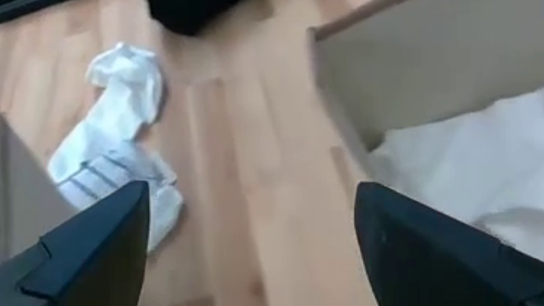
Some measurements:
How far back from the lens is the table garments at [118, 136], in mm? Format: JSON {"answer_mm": 524}
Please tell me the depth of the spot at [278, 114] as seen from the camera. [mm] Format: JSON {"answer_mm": 511}
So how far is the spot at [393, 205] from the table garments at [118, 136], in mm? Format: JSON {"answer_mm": 470}
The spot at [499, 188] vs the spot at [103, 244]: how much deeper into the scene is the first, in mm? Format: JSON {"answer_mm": 263}
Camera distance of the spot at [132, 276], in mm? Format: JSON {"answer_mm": 90}
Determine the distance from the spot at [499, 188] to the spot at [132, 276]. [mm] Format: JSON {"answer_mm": 300}
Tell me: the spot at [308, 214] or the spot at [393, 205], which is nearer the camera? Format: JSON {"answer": "spot at [393, 205]"}
